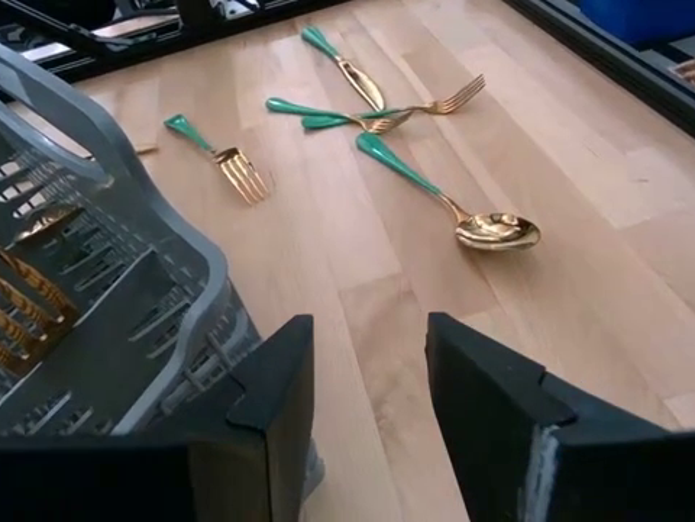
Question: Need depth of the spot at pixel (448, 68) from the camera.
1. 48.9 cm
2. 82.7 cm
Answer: 1. 48.9 cm

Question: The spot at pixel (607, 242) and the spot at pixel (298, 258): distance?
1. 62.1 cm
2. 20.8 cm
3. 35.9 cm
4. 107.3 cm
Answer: 2. 20.8 cm

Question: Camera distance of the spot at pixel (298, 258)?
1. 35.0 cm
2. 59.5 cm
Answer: 1. 35.0 cm

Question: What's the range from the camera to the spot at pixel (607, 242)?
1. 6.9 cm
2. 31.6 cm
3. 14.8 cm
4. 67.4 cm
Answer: 2. 31.6 cm

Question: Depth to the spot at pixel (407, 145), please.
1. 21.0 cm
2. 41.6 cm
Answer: 2. 41.6 cm

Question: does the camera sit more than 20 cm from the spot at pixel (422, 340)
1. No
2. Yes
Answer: 2. Yes

